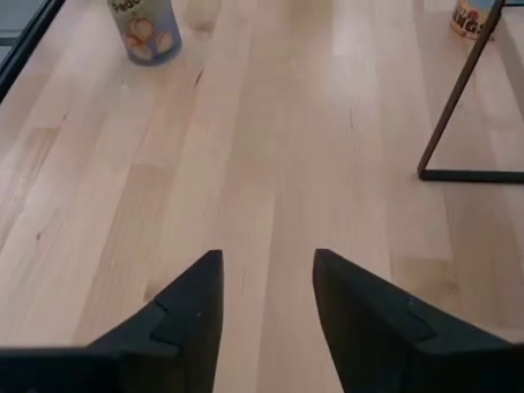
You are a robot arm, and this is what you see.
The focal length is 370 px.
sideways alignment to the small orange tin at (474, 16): right: 24.0 centimetres
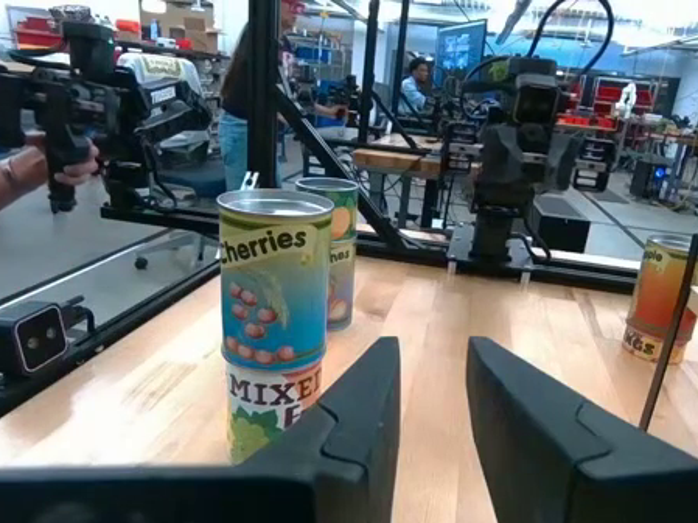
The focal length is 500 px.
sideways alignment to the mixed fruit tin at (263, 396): left: 9.1 centimetres
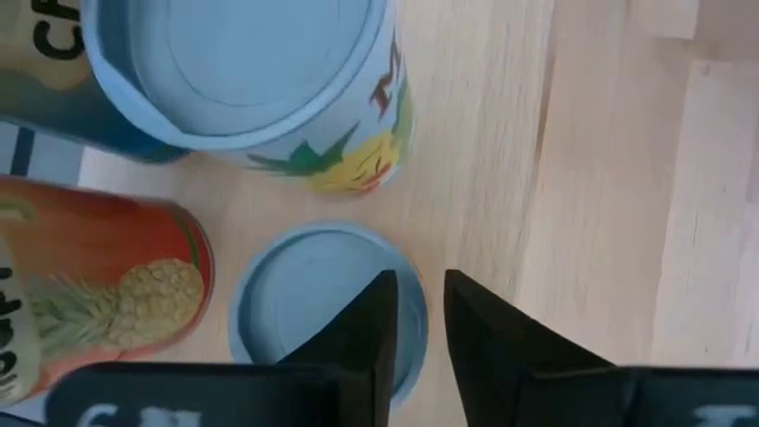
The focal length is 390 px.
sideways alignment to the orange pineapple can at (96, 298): left: 9.2 centimetres
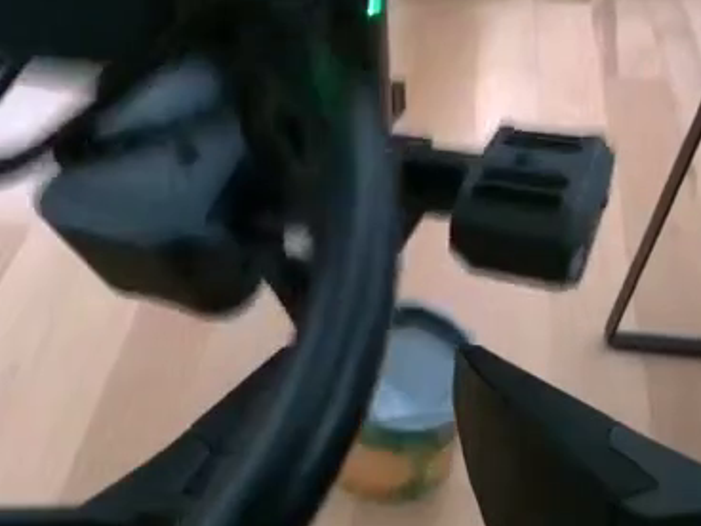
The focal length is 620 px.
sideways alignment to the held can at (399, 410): right: 1.7 centimetres
